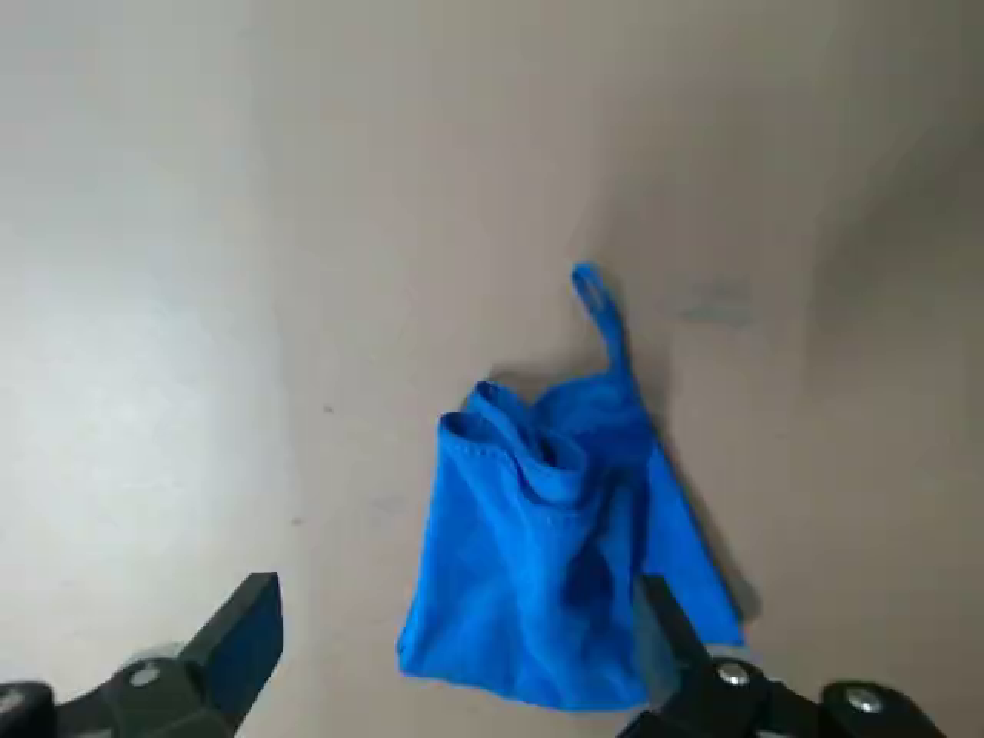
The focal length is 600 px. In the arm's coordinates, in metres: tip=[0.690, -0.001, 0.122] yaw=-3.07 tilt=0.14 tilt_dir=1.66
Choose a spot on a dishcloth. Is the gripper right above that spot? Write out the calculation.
Dishcloth: pixel (563, 554)
Going straight down, the gripper lands at: (473, 448)
Gap right in the picture ≈ 0.038 m
Gap up in the picture ≈ -0.046 m
Picture right, in the arm's axes = (cos(yaw), sin(yaw)) = (cos(-3.07), sin(-3.07)) = (-0.997, -0.072)
Picture up, in the arm's axes = (-sin(yaw), cos(yaw)) = (0.072, -0.997)
Move = gap right × picture right + gap up × picture up = 0.038 × (-0.997, -0.072) + (-0.046) × (0.072, -0.997) = (-0.041, 0.043) m
New position = tip + move = (0.690, -0.001) + (-0.041, 0.043) = (0.649, 0.042) m
Length of the move = √((-0.041)² + 0.043²) = 0.059 m
Lined up (within 0.02 m)? 0.059 ≥ 0.02, so no
